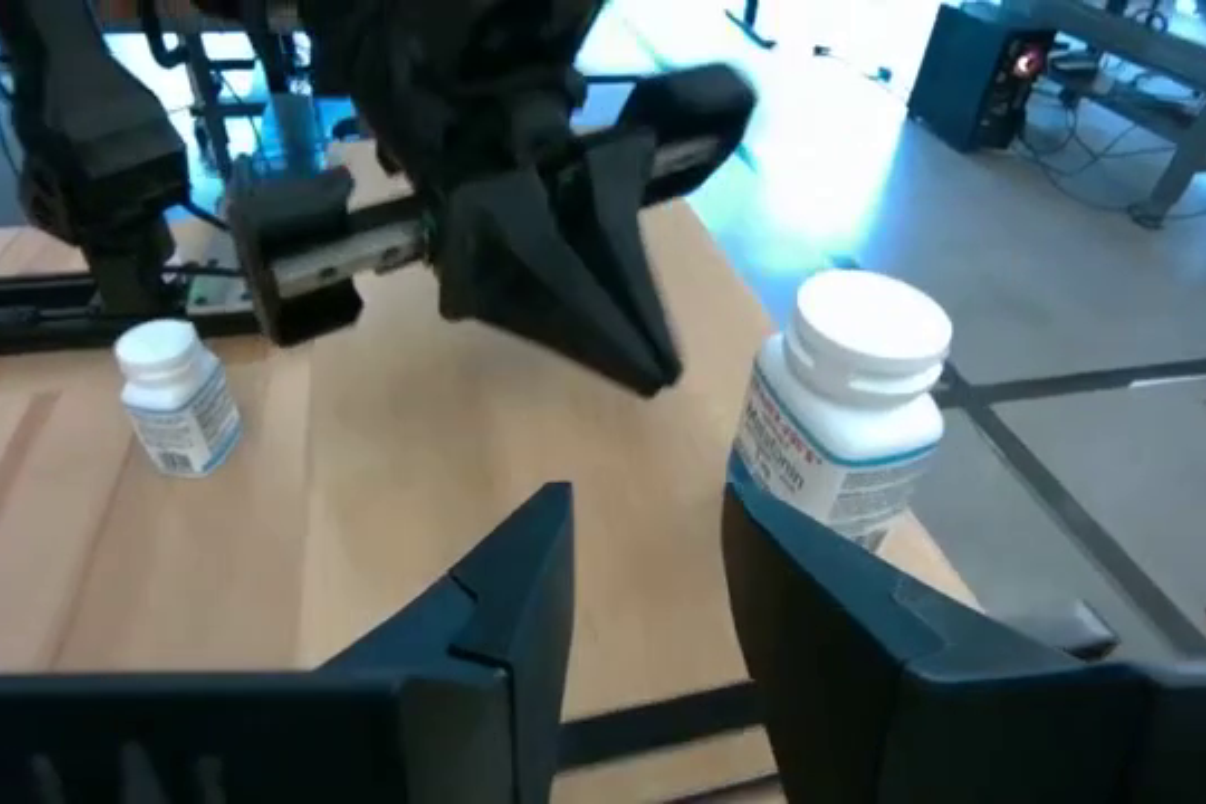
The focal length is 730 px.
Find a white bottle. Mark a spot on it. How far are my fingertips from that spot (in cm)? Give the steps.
Where the fingertips would meet: at (665, 523), depth ≈ 10.9 cm
White bottle: at (840, 420), depth ≈ 18.3 cm
Ahead = object depth − fingertip depth = 18.3 − 10.9 = 7.4 cm
Right of the fingertips ≈ 5.1 cm
Down from the fingertips ≈ -1.3 cm
Distance = √(ahead² + right² + down²) = √(7.4² + 5.1² + (-1.3)²) = 9.1 cm
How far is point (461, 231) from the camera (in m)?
0.21
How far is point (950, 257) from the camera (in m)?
2.39
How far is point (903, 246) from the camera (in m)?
2.44
